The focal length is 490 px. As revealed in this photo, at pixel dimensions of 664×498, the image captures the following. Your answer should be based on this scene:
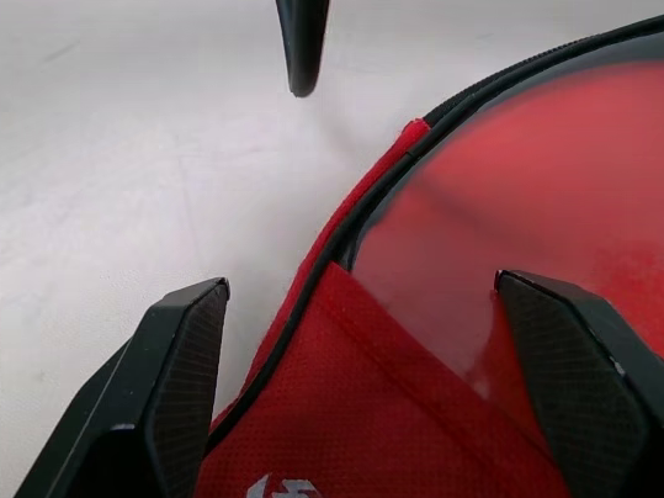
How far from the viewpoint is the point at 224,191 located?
150mm

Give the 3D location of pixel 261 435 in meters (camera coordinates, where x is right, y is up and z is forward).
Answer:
(-0.013, -0.034, 0.089)

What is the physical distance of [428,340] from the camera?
0.100m

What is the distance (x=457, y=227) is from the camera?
109 mm

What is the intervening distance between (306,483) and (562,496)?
42 mm

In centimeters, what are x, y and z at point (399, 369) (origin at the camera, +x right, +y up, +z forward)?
(1.3, -2.3, 9.4)

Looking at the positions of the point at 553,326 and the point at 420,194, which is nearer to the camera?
the point at 553,326

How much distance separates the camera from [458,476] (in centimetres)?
8.4

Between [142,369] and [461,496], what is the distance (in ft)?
0.187

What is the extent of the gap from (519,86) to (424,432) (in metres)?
0.085

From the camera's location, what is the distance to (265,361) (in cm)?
9.7

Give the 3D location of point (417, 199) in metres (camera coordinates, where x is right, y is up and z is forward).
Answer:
(0.019, 0.011, 0.110)

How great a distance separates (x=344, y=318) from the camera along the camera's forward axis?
0.324 feet

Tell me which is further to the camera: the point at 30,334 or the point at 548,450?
the point at 30,334

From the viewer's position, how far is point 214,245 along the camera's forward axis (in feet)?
0.456

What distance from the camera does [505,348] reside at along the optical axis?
98 millimetres

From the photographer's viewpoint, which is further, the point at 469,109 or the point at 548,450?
the point at 469,109

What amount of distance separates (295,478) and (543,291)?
54 millimetres

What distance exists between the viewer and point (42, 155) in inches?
6.44

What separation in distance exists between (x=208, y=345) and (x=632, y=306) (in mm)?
88

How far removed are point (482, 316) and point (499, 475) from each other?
0.031 meters
